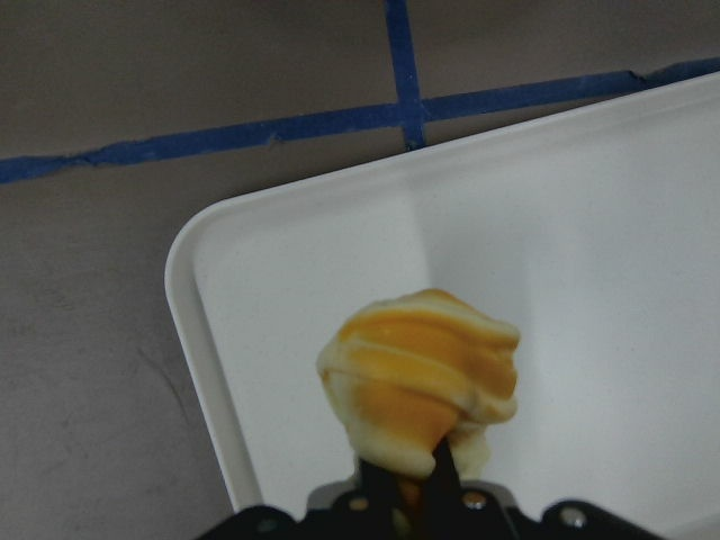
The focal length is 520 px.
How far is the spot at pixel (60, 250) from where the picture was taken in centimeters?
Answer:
22.0 centimeters.
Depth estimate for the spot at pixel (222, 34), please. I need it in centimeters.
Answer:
21.9 centimeters.
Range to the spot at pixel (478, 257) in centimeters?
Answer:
23.6 centimeters.
